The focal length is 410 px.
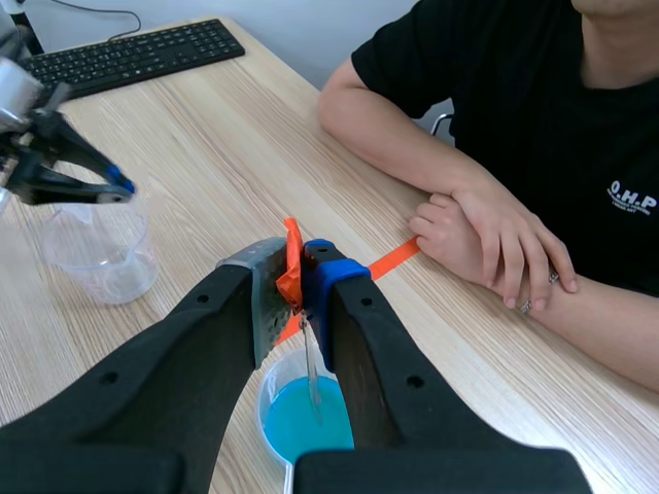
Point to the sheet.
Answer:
(311, 376)

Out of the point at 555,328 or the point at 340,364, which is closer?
the point at 340,364

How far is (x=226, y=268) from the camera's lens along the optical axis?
4.05 inches

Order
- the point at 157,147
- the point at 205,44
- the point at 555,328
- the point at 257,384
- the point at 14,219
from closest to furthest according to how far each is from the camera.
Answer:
the point at 257,384 → the point at 555,328 → the point at 14,219 → the point at 157,147 → the point at 205,44

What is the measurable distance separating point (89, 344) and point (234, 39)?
59.2cm

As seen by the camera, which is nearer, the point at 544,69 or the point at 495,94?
the point at 544,69

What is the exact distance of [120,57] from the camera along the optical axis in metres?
0.67

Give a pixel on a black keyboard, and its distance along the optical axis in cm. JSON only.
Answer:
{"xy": [135, 53], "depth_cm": 67.9}

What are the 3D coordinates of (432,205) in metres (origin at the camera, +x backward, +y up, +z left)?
(-0.497, 0.049, -0.119)

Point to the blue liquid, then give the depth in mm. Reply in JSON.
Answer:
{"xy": [300, 426], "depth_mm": 352}

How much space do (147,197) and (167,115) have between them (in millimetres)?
170

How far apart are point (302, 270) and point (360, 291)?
33 millimetres

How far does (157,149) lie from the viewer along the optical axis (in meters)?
0.57

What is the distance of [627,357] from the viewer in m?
0.40

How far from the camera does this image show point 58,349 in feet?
1.27

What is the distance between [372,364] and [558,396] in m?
0.42

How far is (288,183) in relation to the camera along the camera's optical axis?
1.808ft

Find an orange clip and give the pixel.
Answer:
[290,270]

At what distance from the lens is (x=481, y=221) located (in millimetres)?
445

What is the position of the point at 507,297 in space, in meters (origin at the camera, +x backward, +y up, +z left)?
(-0.435, -0.057, -0.185)

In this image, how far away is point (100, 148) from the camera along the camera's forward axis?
0.56 meters
